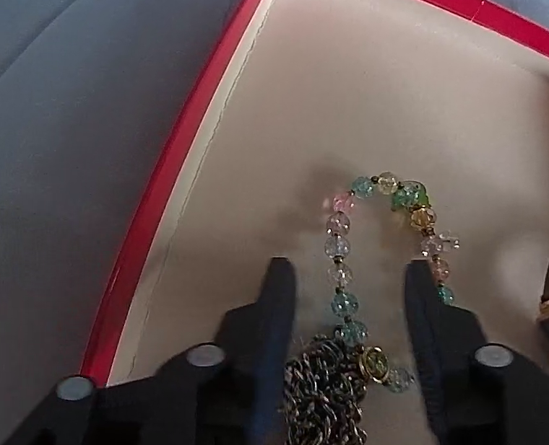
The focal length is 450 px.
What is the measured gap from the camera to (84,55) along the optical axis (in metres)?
0.15

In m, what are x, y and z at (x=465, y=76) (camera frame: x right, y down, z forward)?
(0.089, -0.068, 0.187)

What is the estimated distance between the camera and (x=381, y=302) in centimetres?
14.3

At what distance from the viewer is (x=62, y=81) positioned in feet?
0.47

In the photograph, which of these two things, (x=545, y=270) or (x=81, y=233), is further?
(x=545, y=270)

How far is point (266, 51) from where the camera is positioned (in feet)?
0.57

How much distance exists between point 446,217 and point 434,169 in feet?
0.07

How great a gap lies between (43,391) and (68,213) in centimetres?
5.5

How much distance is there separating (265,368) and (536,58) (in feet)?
0.68

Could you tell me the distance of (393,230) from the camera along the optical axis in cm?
15.4

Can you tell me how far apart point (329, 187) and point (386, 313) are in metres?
0.05

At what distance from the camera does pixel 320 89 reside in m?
0.17

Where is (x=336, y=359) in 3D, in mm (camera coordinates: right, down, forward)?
(18, 42, 130)

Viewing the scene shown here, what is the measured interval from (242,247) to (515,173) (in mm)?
120

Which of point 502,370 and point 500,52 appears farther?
point 500,52

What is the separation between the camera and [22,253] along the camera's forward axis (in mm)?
121

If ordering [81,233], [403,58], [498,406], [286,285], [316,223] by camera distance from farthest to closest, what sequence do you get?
1. [403,58]
2. [316,223]
3. [81,233]
4. [286,285]
5. [498,406]

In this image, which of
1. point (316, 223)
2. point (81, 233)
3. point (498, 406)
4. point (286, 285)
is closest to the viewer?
point (498, 406)

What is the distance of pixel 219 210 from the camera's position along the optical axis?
0.482 ft

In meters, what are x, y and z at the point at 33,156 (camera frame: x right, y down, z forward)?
(-0.081, -0.019, 0.131)

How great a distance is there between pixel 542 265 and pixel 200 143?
0.14 meters

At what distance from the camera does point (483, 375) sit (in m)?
0.07

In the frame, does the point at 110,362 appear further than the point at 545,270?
No
